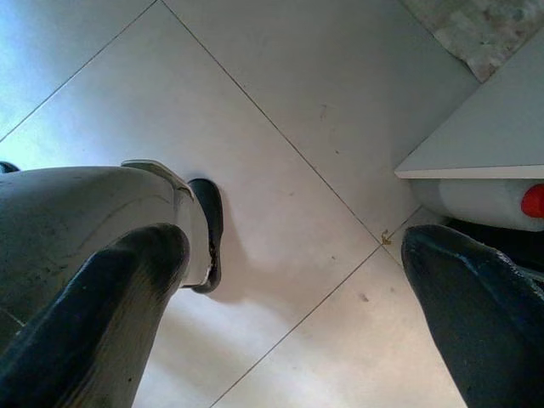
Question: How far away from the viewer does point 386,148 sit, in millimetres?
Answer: 604 mm

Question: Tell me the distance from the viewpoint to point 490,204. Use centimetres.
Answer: 45.5 cm

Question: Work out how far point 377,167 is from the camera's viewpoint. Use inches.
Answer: 23.9 in

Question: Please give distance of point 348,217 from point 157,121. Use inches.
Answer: 14.5 in

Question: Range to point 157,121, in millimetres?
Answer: 570 mm

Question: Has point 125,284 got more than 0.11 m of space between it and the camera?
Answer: nope

